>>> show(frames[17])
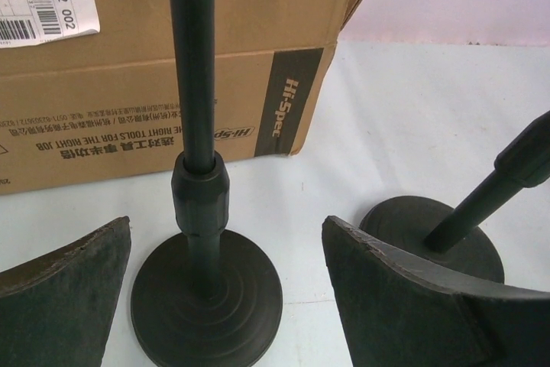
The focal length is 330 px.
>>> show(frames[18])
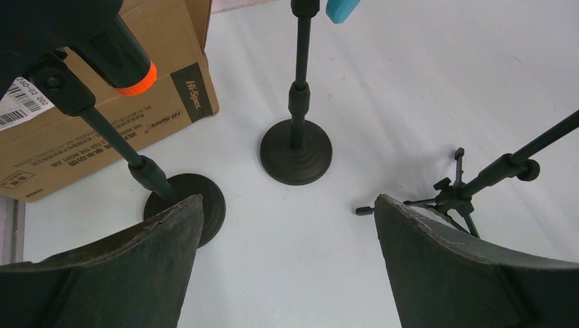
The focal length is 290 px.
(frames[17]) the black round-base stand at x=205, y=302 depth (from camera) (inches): 8.8
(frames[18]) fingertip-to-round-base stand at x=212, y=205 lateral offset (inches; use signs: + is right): -4.1
